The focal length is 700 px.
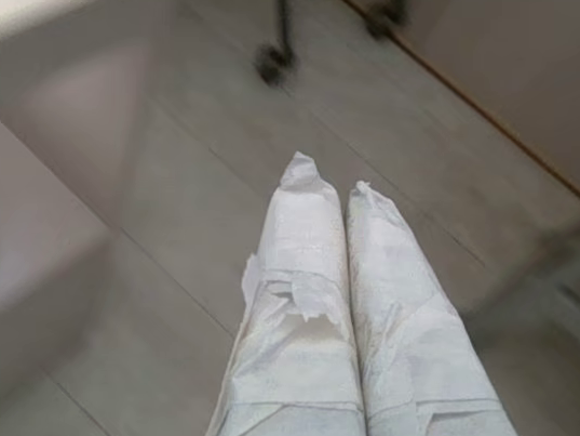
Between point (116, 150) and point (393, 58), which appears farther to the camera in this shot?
point (393, 58)

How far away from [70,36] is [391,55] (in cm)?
171.4

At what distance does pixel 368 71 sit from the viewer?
84.99 inches

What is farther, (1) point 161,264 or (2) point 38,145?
(1) point 161,264

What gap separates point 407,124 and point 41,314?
1.307 m

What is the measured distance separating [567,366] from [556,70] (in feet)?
2.669

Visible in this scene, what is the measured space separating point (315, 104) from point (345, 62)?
0.227 meters

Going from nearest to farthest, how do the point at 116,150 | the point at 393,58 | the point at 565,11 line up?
the point at 116,150, the point at 565,11, the point at 393,58

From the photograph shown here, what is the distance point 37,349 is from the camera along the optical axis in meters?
1.197

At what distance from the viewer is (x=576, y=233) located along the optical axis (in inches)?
79.44

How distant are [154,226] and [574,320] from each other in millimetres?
919

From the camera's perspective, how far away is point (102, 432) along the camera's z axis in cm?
129.8

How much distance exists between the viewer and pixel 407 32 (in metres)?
2.234

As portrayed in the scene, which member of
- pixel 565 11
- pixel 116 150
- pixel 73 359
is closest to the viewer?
pixel 116 150

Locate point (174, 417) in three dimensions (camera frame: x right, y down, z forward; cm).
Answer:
(-22.8, 39.2, 136.8)

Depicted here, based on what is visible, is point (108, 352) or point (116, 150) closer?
point (116, 150)

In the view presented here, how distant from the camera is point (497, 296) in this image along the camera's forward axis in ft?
5.991

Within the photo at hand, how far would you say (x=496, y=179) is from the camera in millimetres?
2103

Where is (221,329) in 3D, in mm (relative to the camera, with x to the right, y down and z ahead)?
(-147, 240, 1511)

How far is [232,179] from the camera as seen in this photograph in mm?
1758

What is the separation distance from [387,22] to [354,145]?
49.0 centimetres

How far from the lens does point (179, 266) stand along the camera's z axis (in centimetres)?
156.4

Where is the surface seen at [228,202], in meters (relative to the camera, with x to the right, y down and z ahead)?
(-0.149, -0.036, 1.713)
